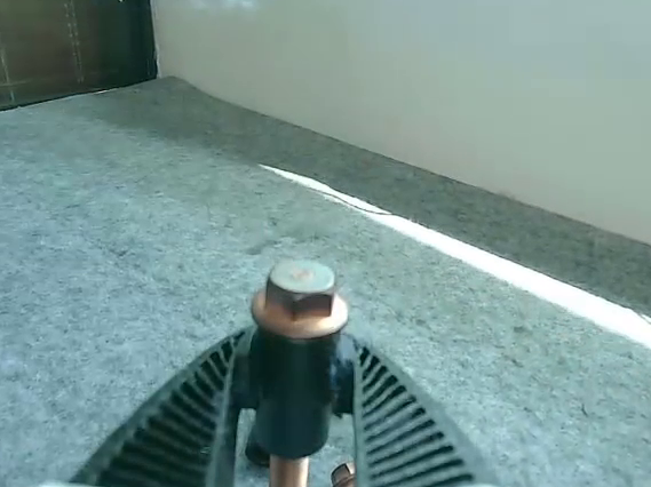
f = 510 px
Question: Is point [163, 332] in front of the copper bolt at pixel [301, 296], as seen from the camera? Yes or no?
Answer: no

Question: i need the depth for the black sleeve at pixel [291, 398]
Measure in centimetres.
Answer: approx. 11.4 cm

Question: the depth at point [212, 145] (centimetres)?
Answer: approx. 54.9 cm

Question: Please tell me the depth of point [174, 478] as seen from the camera. Measure in centimetres.
Answer: approx. 8.1 cm

Question: Find out if point [636, 172] is farther than 80 cm from the camera
Yes or no?
Answer: no

Question: Depth estimate for point [618, 472], please. Measure in centimetres.
Answer: approx. 24.2 cm

Question: Where along the depth axis is point [65, 102], counting from the camera (centimetres)?
Answer: approx. 63.6 cm

Question: need distance the black sleeve at pixel [291, 398] to point [636, 172]
Measure in centimetres.
Answer: approx. 40.4 cm

